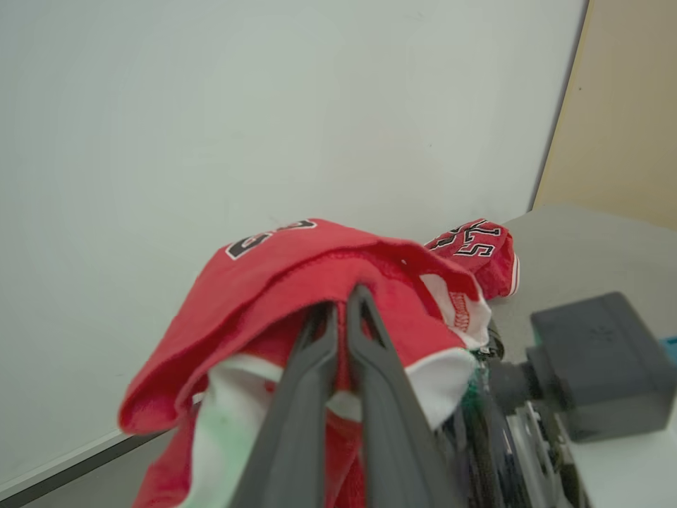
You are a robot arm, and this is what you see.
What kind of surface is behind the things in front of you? A plain, pale wall.
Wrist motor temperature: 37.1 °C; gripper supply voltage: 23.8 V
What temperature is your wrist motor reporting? My wrist motor is reporting 37.1 °C.
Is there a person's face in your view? No, I can't see anyone's face.
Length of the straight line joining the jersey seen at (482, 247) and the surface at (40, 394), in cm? 80.2
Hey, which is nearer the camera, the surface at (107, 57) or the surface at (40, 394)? surface at (107, 57)
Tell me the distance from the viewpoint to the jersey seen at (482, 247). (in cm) 58.0
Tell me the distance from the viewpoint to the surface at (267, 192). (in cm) 72.8
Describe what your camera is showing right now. Dark gripper fingers are holding a piece of red and white fabric, with another red bundle with black markings and a dark grey boxy object nearby, in front of a pale wall.
